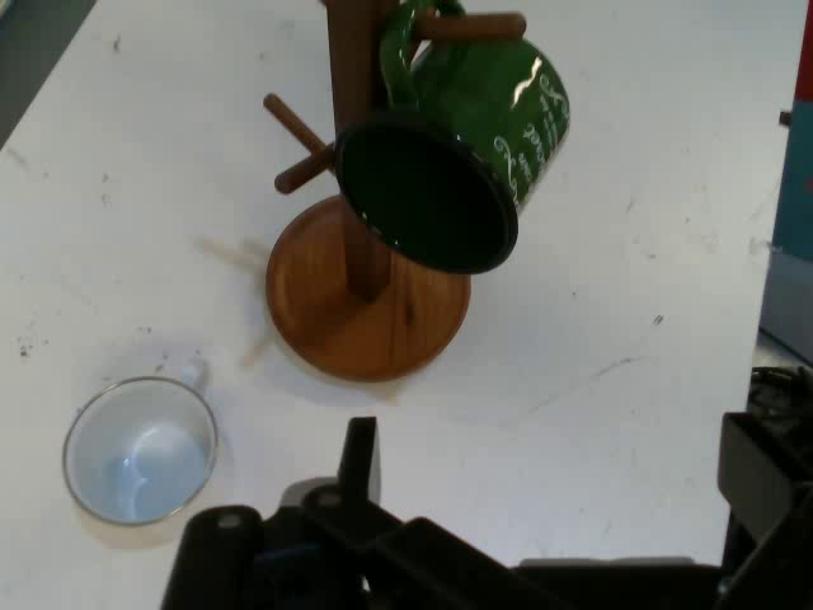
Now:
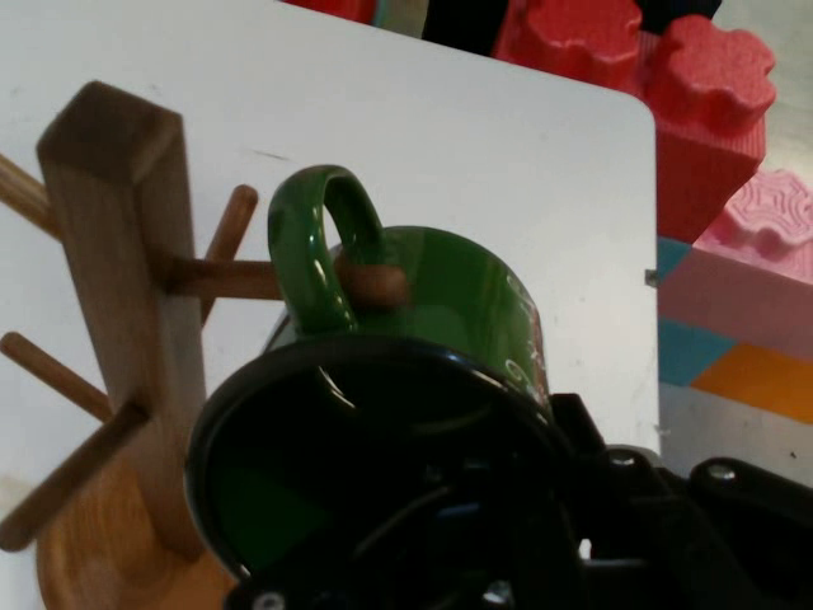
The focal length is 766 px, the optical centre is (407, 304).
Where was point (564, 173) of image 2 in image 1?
[715, 23]
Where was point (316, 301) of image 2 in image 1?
moved
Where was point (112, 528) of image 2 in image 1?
[318, 273]
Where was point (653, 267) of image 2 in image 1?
[789, 109]
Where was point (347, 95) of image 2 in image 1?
out of view
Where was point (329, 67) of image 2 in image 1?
out of view
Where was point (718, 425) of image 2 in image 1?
out of view
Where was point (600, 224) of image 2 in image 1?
[744, 70]
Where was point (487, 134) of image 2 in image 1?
out of view
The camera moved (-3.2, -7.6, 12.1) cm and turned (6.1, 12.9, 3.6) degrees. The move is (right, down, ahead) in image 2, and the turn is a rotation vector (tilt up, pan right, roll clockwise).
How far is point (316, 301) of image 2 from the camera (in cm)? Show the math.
Match in image 1: it moved, so can't triangulate
Depth by eye ~ 14.1 cm
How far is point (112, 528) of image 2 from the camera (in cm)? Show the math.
Match in image 1: (318, 273)
Lens distortion: small
Without the rotation = (318, 273) rotated by (-6.1, -12.9, -3.6) degrees = (136, 367)
Shift in y = 367 - 528 = -161 px
Pixels from centre = 367 - 304 = 63 px
Depth = (focal length * move down - pixels from centre * move ahead) / shift = (766 * (-7.6) - 63 * 12.1) / (-161) = (-5821.6 - 762.3) / (-161) = -6583.9 / (-161) = 40.9 cm
